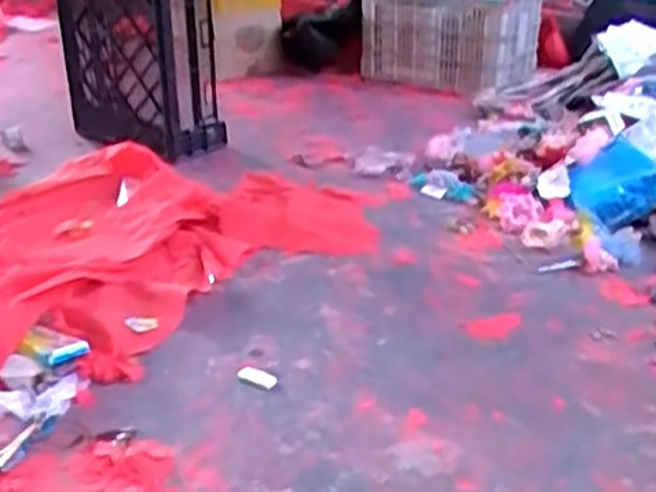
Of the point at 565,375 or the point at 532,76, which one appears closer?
the point at 565,375

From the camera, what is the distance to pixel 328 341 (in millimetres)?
1397

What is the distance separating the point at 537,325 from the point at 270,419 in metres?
0.52

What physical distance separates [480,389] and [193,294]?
52.8 cm

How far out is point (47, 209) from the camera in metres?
1.93

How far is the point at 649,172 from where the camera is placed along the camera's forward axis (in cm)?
180.7

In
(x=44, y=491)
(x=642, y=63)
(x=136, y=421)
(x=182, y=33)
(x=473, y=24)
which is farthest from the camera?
(x=473, y=24)

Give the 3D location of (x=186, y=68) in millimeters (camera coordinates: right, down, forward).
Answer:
(-303, -381, 1852)

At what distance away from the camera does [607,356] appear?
138.3cm

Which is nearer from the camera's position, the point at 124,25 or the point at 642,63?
the point at 124,25

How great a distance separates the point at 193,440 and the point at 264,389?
167 millimetres

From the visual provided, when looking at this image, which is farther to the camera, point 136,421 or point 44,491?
point 136,421

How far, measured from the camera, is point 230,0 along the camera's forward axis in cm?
231.1

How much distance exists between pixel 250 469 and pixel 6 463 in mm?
341

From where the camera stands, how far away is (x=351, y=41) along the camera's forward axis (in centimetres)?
278.7

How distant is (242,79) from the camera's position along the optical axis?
2677mm

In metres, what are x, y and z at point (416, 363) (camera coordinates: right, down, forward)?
(0.148, 0.198, 1.450)

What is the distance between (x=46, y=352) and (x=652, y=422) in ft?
3.00

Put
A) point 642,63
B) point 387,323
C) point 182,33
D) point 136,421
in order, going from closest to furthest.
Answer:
point 136,421
point 387,323
point 182,33
point 642,63

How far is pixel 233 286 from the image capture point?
155.7cm

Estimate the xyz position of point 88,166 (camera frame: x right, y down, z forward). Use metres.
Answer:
(-0.540, -0.178, 1.958)

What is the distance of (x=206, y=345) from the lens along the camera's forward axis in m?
1.40

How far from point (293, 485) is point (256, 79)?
184.4 centimetres
